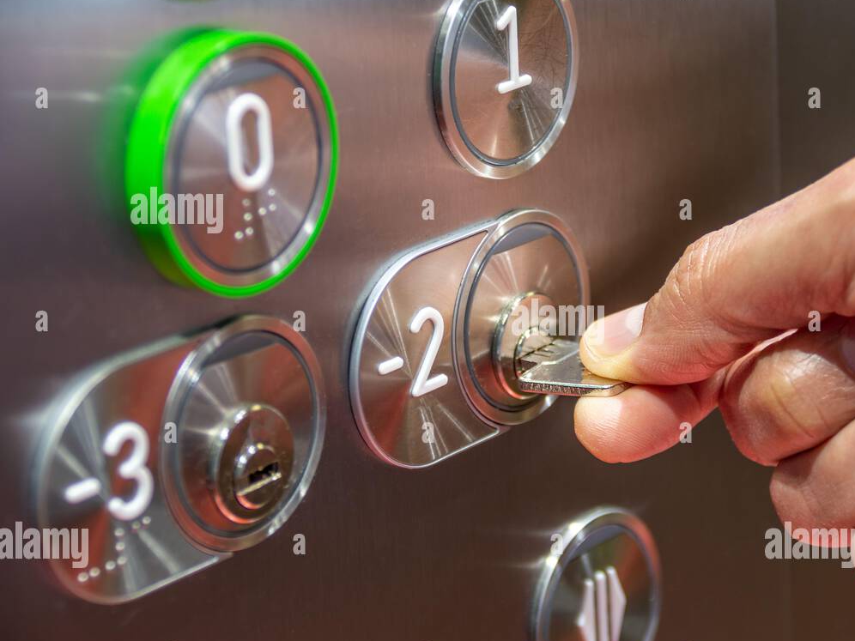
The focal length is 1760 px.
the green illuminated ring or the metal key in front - the green illuminated ring
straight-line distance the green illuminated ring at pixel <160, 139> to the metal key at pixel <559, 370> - 0.100 m
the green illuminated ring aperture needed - 0.038 m
